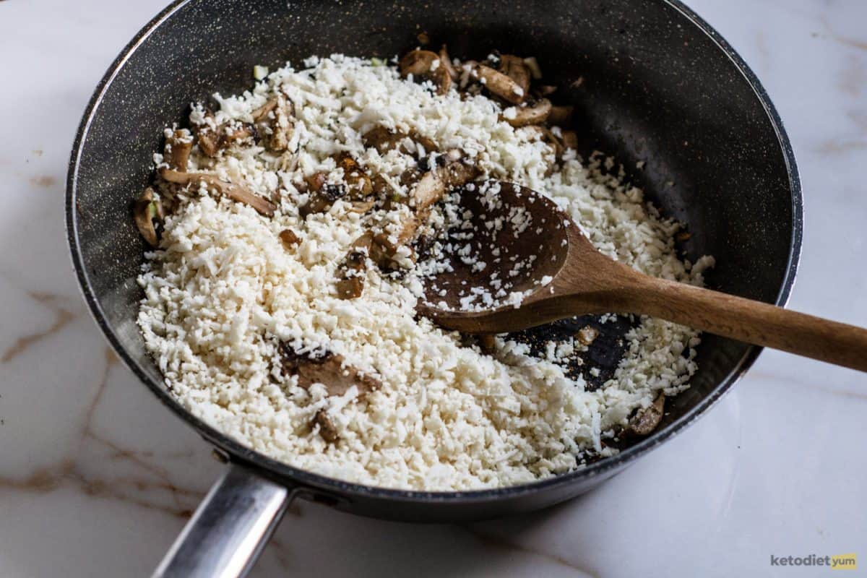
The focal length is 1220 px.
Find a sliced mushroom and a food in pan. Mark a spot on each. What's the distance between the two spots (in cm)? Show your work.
Sliced mushroom: pixel (221, 189), depth: about 44.5 cm
Food in pan: pixel (347, 272), depth: about 43.4 cm
Difference across the image: about 5.6 cm
Depth difference = 44.5 - 43.4 = 1.1 cm
Total distance = sqrt(difference across the image^2 + depth difference^2) = sqrt(5.6^2 + 1.1^2) = 5.7 cm
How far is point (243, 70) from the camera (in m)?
0.486
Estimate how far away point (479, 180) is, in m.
0.469
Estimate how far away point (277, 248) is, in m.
0.437
